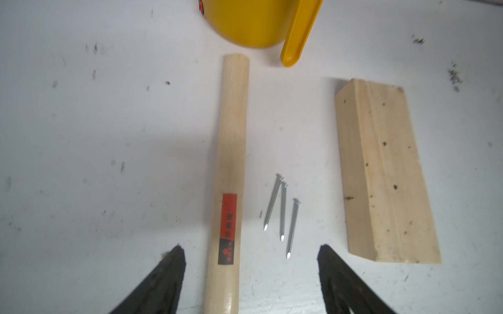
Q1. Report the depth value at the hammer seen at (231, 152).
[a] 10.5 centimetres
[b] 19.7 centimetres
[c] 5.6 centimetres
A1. b

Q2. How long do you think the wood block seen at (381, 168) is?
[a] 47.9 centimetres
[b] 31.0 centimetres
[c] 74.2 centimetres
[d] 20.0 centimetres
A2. d

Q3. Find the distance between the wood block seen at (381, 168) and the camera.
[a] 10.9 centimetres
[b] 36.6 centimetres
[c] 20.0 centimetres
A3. c

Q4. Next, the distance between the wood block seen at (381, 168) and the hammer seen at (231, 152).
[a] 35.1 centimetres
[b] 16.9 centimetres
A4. b

